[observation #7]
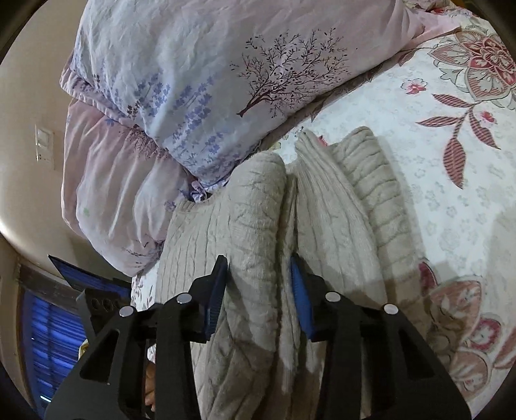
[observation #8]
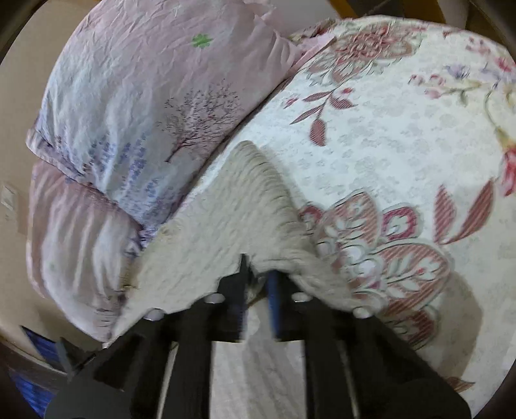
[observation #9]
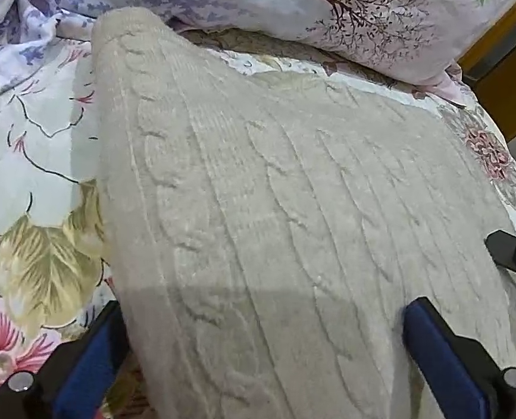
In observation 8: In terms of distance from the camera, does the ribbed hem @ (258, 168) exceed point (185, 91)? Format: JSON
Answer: {"estimate": false}
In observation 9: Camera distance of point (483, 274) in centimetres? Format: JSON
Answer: {"estimate_cm": 15.4}
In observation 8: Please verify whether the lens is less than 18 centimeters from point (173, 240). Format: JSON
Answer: {"estimate": false}
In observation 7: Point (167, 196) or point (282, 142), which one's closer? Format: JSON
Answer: {"estimate": "point (282, 142)"}
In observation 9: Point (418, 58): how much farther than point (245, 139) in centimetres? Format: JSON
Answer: {"estimate_cm": 17.6}
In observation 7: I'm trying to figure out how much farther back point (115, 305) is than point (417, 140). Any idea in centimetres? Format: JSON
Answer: {"estimate_cm": 11.5}
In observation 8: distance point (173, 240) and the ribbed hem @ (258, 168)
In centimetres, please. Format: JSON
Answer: {"estimate_cm": 16.5}
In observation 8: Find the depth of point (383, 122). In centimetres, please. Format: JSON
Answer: {"estimate_cm": 11.7}
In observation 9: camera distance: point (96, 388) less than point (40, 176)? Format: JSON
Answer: {"estimate": true}
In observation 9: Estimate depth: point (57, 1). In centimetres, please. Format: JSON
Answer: {"estimate_cm": 15.3}
